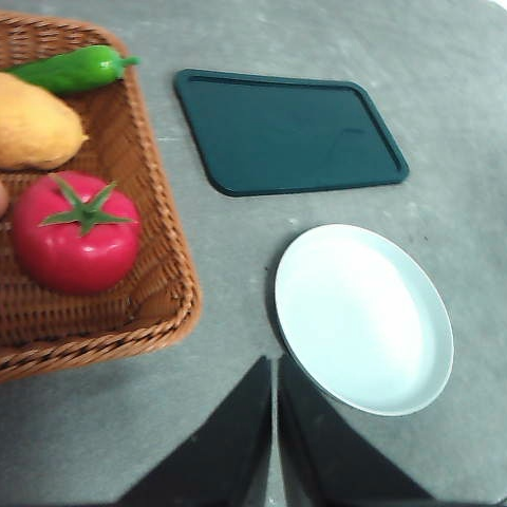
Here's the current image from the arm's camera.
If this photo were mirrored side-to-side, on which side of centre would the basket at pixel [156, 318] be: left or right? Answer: right
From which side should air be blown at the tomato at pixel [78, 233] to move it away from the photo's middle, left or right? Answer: right
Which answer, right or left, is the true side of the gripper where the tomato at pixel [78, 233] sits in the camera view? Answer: left
